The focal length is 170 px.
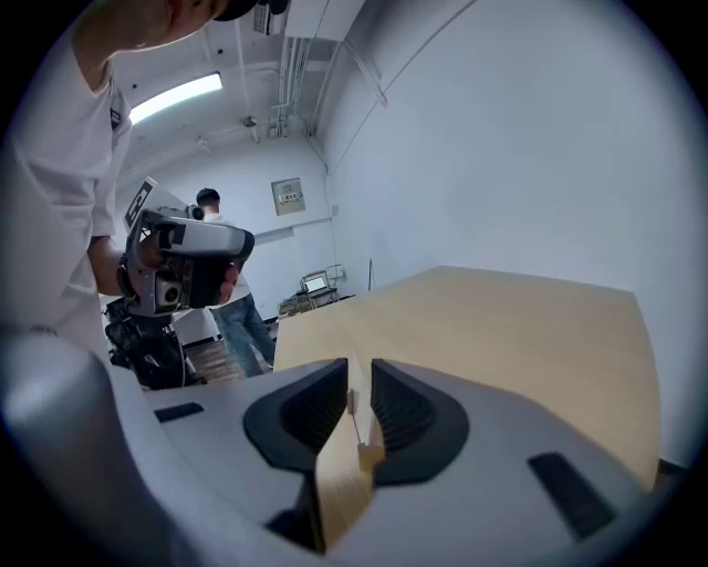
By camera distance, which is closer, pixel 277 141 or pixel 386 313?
pixel 386 313

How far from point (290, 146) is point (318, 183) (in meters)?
0.785

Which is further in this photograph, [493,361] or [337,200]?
[337,200]

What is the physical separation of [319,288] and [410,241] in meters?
1.591

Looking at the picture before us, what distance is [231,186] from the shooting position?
199.6 cm

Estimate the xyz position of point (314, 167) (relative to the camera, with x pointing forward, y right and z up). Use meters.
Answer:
(2.349, -0.677, 1.810)

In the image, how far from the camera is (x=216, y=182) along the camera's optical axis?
1889mm

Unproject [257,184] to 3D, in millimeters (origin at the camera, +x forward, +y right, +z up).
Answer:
(2127, -1523, 1467)

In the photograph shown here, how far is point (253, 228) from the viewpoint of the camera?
224.3 centimetres

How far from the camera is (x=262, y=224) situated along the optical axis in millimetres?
2277

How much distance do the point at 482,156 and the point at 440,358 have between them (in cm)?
85.2

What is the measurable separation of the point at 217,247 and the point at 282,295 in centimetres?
275.5

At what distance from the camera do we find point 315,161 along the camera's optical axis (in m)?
2.330

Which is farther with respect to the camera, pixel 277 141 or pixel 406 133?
pixel 277 141

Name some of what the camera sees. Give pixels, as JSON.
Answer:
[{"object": "thin pale card", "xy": [361, 397]}, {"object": "tabletop", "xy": [520, 331]}]

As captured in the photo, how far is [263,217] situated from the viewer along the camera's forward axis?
7.432 feet

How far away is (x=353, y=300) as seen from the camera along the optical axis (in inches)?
29.86

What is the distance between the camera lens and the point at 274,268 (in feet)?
8.265
